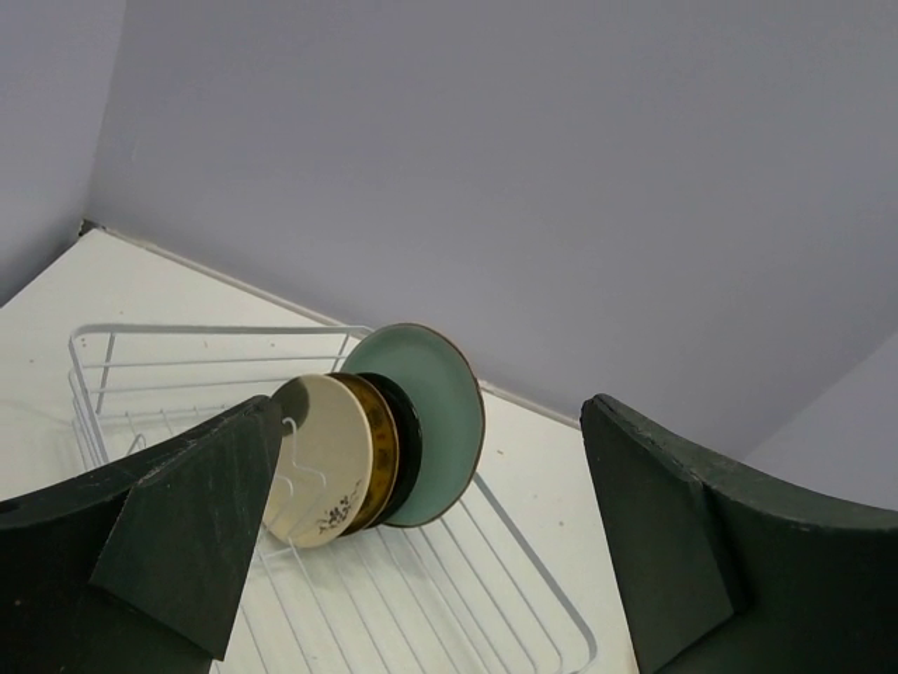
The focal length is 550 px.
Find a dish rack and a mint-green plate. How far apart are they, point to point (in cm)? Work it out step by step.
Dish rack: pixel (446, 596), depth ≈ 55.0 cm
Mint-green plate: pixel (407, 351), depth ≈ 54.6 cm
Gap across the image ≈ 24.9 cm
Depth gap = 55.0 − 54.6 = 0.4 cm
Straight-line distance = √(gap across the image² + depth gap²) = √(24.9² + 0.4²) = 24.9 cm
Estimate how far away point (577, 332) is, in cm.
87.5
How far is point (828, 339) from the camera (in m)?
0.911
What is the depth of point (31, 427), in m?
0.457
